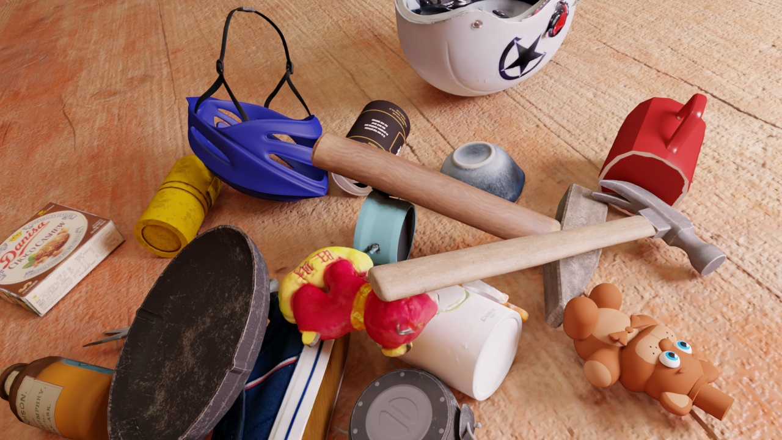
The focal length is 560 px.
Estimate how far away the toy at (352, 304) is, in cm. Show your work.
Opposite edges: (279, 303), (438, 304)
Real size ≈ 12.9 cm
Apparent size = sqrt((438 - 279)^2 + (304 - 303)^2) = 159 px
Depth = focal length * real size / apparent size = 560 * 12.9 / 159 = 45.4 cm
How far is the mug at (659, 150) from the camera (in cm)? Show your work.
Opposite edges: (700, 93), (662, 200)
Real size ≈ 11.6 cm
Apparent size = sqrt((700 - 662)^2 + (200 - 93)^2) = 114 px
Depth = focal length * real size / apparent size = 560 * 11.6 / 114 = 57.0 cm
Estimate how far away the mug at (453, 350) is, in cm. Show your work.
Opposite edges: (425, 326), (510, 368)
Real size ≈ 8.3 cm
Apparent size = sqrt((510 - 425)^2 + (368 - 326)^2) = 95 px
Depth = focal length * real size / apparent size = 560 * 8.3 / 95 = 48.9 cm
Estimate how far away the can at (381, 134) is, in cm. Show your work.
Opposite edges: (396, 104), (344, 191)
Real size ≈ 13.2 cm
Apparent size = sqrt((396 - 344)^2 + (191 - 104)^2) = 101 px
Depth = focal length * real size / apparent size = 560 * 13.2 / 101 = 73.2 cm
